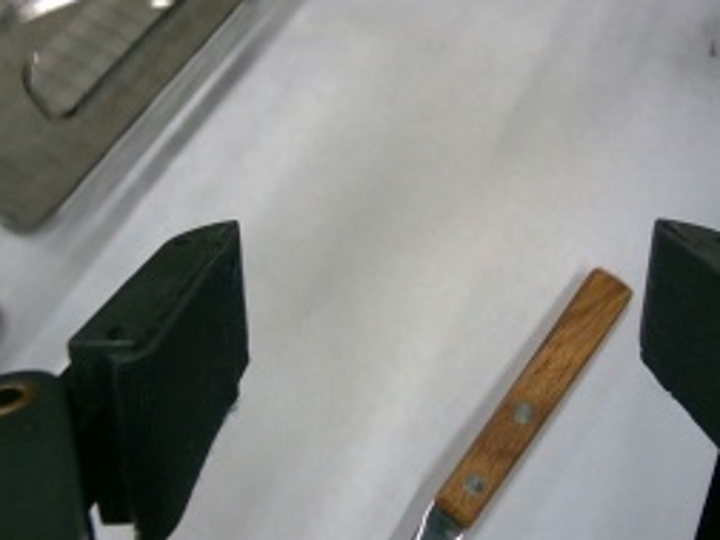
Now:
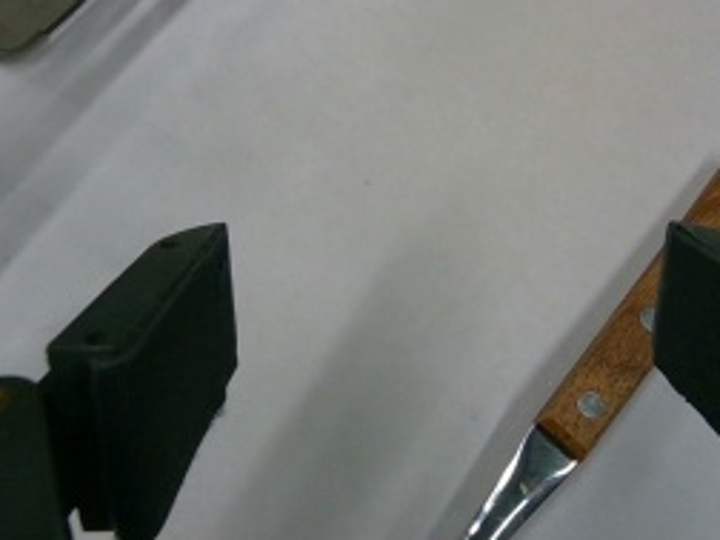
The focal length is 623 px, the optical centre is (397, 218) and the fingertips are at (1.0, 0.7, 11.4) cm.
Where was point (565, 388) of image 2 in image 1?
[457, 471]
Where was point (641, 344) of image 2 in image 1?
[514, 433]
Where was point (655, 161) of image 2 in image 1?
[534, 278]
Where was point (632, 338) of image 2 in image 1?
[507, 430]
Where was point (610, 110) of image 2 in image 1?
[498, 237]
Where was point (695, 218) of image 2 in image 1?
[560, 327]
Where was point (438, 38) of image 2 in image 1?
[362, 187]
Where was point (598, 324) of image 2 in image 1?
[488, 416]
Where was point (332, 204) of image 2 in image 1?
[281, 331]
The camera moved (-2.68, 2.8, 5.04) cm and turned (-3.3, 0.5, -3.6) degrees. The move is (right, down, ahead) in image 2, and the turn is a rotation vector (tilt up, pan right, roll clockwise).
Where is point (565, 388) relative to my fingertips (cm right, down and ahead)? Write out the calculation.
Match in image 1: (457, 471)
Lens distortion: small
Corrected for the turn = (457, 471) rotated by (3.3, -0.5, 3.6) degrees = (436, 433)
Disparity in x = 436 - 565 = -129 px
Pixels from centre = 436 - 397 = 39 px
Depth = (focal length * move right - pixels from centre * move ahead) / disparity = (623 * (-2.68) - 39 * 5.04) / (-129) = (-1669.64 - 196.56) / (-129) = -1866.2 / (-129) = 14.5 cm
Right of the camera = (x - centre x) * depth / focal length = (565 - 397) * 14.5 / 623 = 3.9 cm
Down from the camera = (y - centre y) * depth / focal length = (388 - 218) * 14.5 / 623 = 4.0 cm
Offset = (right, down, depth) - fingertips = (3.9, 4.0, 14.5) - (1.0, 0.7, 11.4) = (2.9, 3.3, 3.1) cm
If I closed now, would that point be between the fingertips? no
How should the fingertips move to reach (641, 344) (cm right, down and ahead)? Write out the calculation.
Match in image 1: (514, 433)
Lens distortion: small
Corrected for the turn = (514, 433) rotated by (3.3, -0.5, 3.6) degrees = (494, 400)
Disparity in x = 494 - 641 = -147 px
Pixels from centre = 494 - 397 = 97 px
Depth = (focal length * move right - pixels from centre * move ahead) / disparity = (623 * (-2.68) - 97 * 5.04) / (-147) = (-1669.64 - 488.88) / (-147) = -2158.52 / (-147) = 14.7 cm
Right of the camera = (x - centre x) * depth / focal length = (641 - 397) * 14.7 / 623 = 5.8 cm
Down from the camera = (y - centre y) * depth / focal length = (344 - 218) * 14.7 / 623 = 3.0 cm
Offset = (right, down, depth) - fingertips = (5.8, 3.0, 14.7) - (1.0, 0.7, 11.4) = (4.8, 2.3, 3.3) cm
If I closed now, would that point be between the fingertips? no
